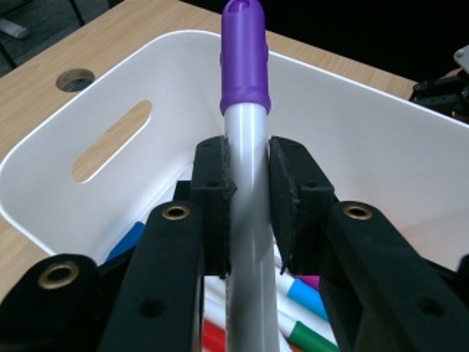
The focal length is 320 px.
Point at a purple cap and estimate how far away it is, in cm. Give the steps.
Location: (245, 46)
Endpoints: (222, 57), (267, 57)
Size in pixels = 267 − 222 = 45 px
Physical size ≈ 1.8 cm
Distance = focal length × physical size ÷ size in pixels = 320 × 1.8 ÷ 45 = 12.8 cm
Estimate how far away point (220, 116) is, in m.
0.284
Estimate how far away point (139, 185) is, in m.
0.276
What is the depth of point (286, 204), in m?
0.089
